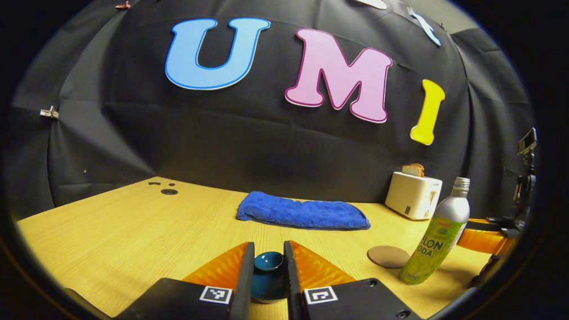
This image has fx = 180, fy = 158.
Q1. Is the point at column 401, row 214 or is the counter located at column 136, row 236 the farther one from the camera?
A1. Farther: the point at column 401, row 214

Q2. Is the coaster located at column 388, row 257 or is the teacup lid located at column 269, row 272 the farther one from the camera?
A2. Farther: the coaster

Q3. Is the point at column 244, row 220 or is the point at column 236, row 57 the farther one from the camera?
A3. Farther: the point at column 236, row 57

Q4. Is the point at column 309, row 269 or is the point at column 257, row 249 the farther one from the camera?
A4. Farther: the point at column 257, row 249

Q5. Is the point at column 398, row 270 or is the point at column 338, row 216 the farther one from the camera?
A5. Farther: the point at column 338, row 216

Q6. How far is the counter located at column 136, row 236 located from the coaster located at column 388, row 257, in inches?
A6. 17.7 inches or so.

